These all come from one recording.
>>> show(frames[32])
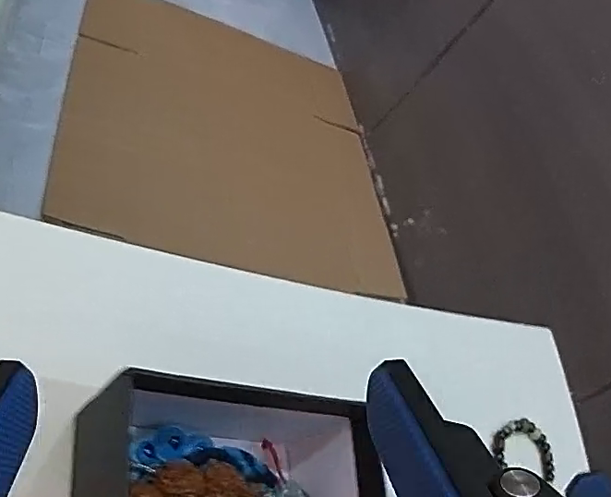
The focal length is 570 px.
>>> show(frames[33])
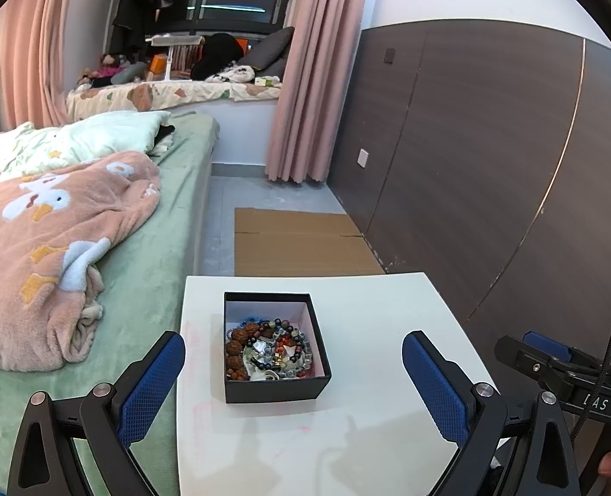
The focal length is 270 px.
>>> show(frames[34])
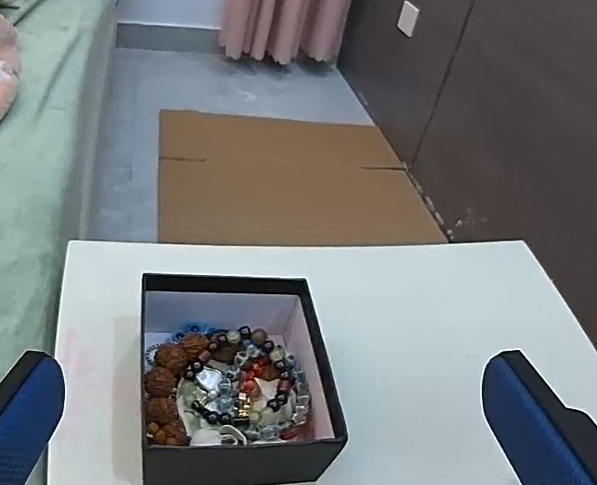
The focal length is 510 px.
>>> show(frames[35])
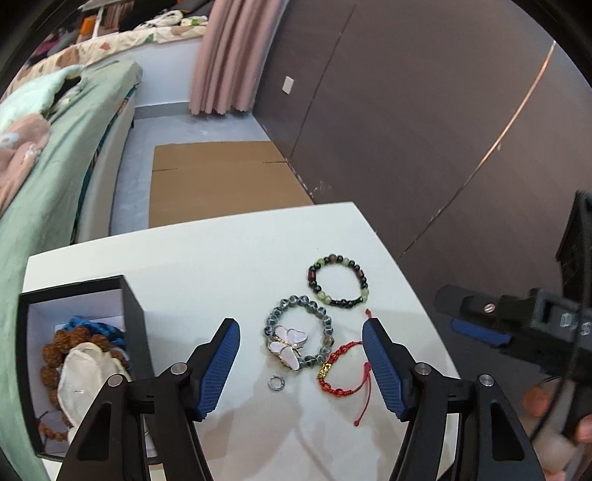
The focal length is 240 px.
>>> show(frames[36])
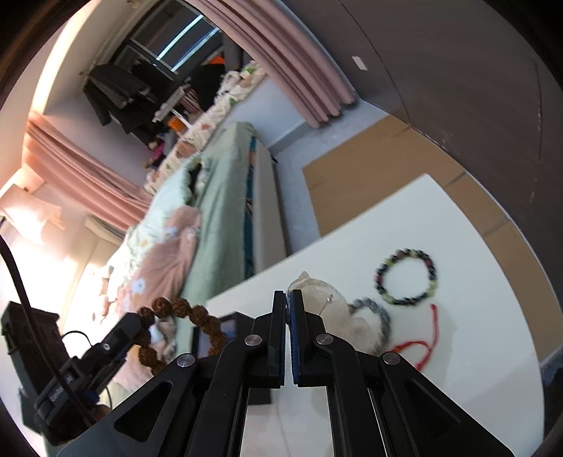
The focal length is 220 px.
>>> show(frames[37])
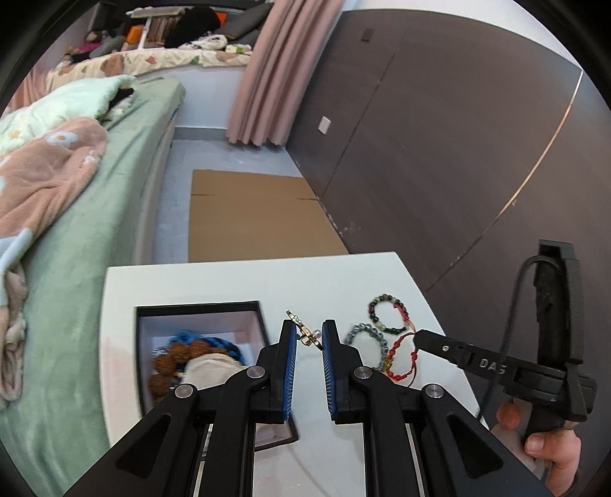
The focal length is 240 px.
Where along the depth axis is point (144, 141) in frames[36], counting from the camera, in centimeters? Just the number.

168.6

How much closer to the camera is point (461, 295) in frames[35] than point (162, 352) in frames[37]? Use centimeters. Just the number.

6.0

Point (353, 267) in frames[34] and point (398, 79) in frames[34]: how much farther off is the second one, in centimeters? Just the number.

100.8

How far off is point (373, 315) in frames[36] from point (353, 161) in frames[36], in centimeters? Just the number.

99.9

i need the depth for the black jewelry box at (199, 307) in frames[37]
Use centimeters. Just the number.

16.7

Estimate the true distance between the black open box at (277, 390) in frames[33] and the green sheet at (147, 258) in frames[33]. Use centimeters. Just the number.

30.8

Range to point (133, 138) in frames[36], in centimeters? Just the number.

187.8

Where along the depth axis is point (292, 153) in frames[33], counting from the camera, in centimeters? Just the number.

158.9

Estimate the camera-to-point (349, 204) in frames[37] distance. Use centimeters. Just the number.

103.5

